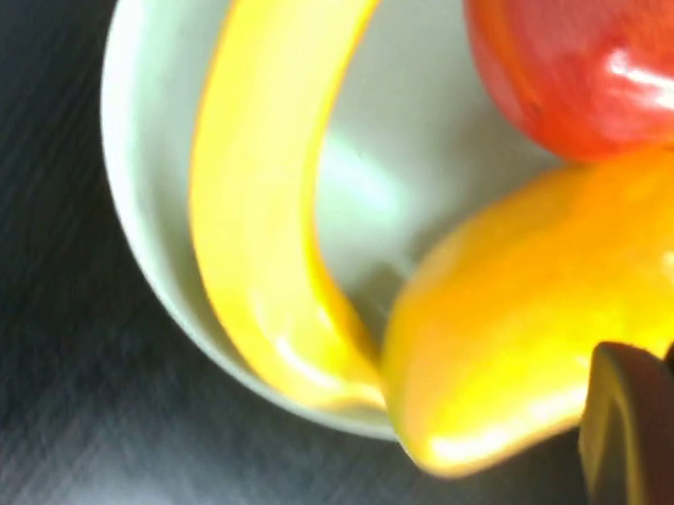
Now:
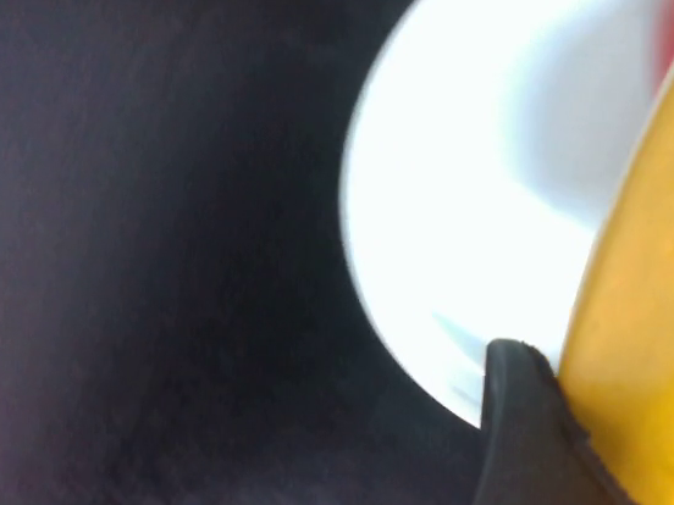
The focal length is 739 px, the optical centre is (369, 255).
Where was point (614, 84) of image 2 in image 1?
[439, 4]
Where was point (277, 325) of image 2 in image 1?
[35, 255]
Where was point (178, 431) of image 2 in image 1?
out of view
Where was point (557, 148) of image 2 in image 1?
[372, 72]
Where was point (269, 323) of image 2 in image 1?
[24, 253]
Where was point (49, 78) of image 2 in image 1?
out of view
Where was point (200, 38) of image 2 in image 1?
out of view
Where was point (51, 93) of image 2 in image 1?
out of view
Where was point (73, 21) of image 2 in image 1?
out of view
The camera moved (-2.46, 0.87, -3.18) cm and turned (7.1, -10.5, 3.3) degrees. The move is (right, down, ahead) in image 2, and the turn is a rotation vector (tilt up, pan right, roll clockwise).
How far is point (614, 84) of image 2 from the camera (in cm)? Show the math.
Match in image 1: (439, 4)
Lens distortion: small
Without the rotation = (439, 4) rotated by (-7.1, 10.5, -3.3) degrees = (563, 89)
Disparity in x = 563 - 614 = -51 px
Pixels from centre = 563 - 369 = 194 px
Depth = (focal length × move right - pixels from centre × move ahead) / disparity = (739 × (-2.46) - 194 × (-3.18)) / (-51) = (-1817.94 - (-616.92)) / (-51) = -1201.02 / (-51) = 23.5 cm
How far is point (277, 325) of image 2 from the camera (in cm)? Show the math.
Match in image 1: (35, 255)
Lens distortion: small
Without the rotation = (35, 255) rotated by (-7.1, 10.5, -3.3) degrees = (188, 359)
Disparity in x = 188 - 277 = -89 px
Pixels from centre = 188 - 369 = -181 px
Depth = (focal length × move right - pixels from centre × move ahead) / disparity = (739 × (-2.46) - (-181) × (-3.18)) / (-89) = (-1817.94 - 575.58) / (-89) = -2393.52 / (-89) = 26.9 cm
